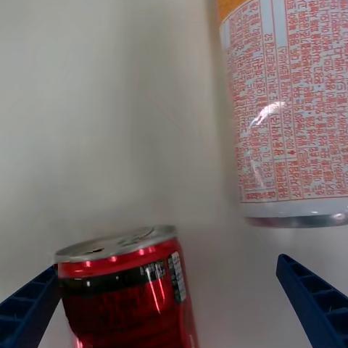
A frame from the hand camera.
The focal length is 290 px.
How far apart, point to point, are the red can at (130,321) and the spot at pixel (144,91) (inches)? Answer: about 4.3 in
From the camera, how far is the red can at (130,321) (inches)? Answer: about 3.8 in
Check whether the distance from the camera to the orange-topped can at (290,88) is below 2.9 in. Answer: no
From the camera, how far is the spot at pixel (259,74) (inches)? Answer: about 4.3 in
the depth at the spot at pixel (71,264) (inches)? Answer: about 3.8 in
Need depth of the spot at pixel (264,124) from the camera. Answer in inches. Answer: about 4.3 in
